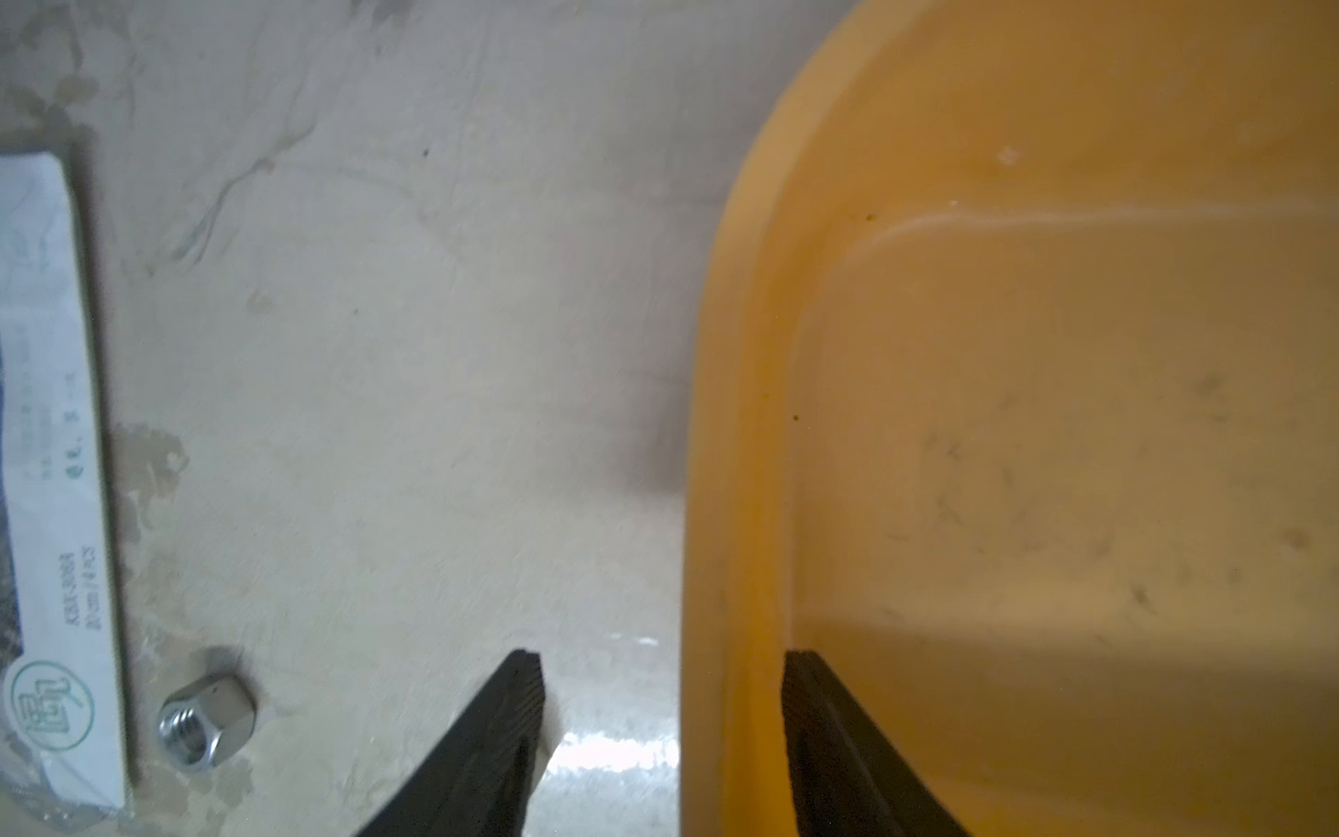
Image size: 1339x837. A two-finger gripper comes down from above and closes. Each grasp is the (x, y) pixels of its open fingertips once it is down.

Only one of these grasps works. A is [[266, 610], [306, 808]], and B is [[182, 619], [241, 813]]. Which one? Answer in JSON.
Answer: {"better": "B", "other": "misses"}

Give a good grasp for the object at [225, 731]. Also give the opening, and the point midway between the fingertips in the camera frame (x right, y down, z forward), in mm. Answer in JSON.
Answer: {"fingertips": [[183, 647], [250, 783]], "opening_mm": 49, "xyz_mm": [-151, 95, 160]}

